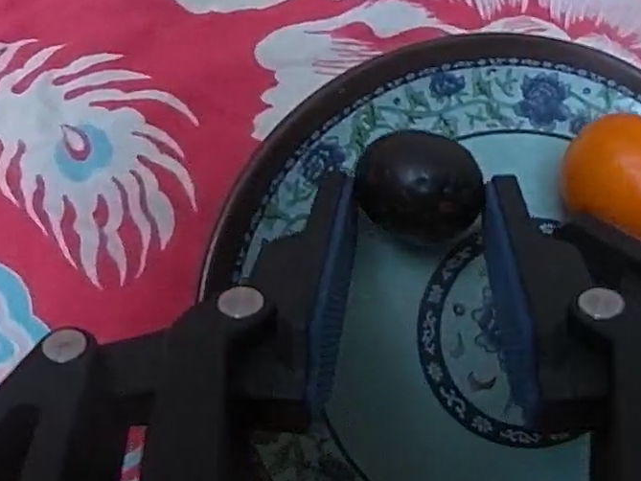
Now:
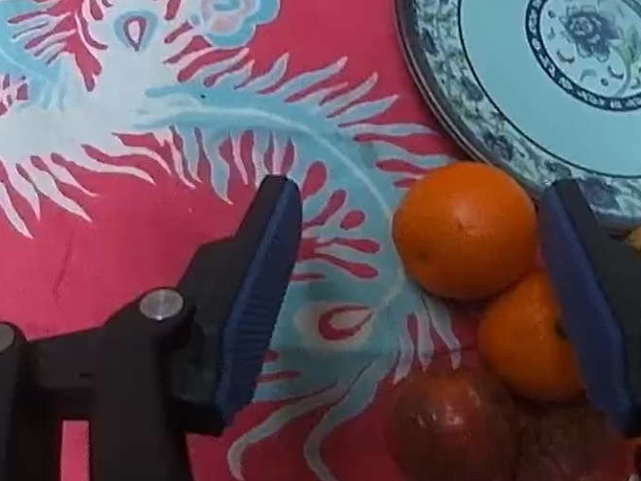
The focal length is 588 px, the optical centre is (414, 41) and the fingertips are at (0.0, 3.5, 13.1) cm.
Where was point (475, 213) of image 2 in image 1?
out of view
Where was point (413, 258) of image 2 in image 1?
out of view
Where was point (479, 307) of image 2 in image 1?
out of view
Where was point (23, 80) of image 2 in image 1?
out of view
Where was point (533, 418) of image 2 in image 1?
out of view
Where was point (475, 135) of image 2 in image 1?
out of view
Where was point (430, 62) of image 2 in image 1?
[266, 459]
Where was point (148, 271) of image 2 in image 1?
out of view
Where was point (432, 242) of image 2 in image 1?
out of view
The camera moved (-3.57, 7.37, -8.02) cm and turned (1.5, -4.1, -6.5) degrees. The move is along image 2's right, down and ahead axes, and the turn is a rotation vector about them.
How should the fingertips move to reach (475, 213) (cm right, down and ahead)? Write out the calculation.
Same point in image 1: out of view, so can't triangulate
Estimated depth ≈ 12.7 cm
Right of the camera = (x − centre x) × depth ÷ focal length = (475 − 414) × 12.7 ÷ 588 = 1.3 cm
Down from the camera = (y − centre y) × depth ÷ focal length = (213 − 41) × 12.7 ÷ 588 = 3.7 cm
Offset = (right, down, depth) − fingertips = (1.3, 3.7, 12.7) − (0.0, 3.5, 13.1) = (1.3, 0.2, -0.4) cm
Between the fingers? yes
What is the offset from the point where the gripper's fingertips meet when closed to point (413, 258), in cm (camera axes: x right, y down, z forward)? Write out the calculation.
Same point in image 1: out of view, so can't triangulate
Estimated depth ≈ 13.0 cm
Right of the camera ≈ 0.0 cm
Down from the camera ≈ 5.0 cm
Offset = (right, down, depth) − fingertips = (0.0, 5.0, 13.0) − (0.0, 3.5, 13.1) = (0.0, 1.5, -0.1) cm
Between the fingers? maybe
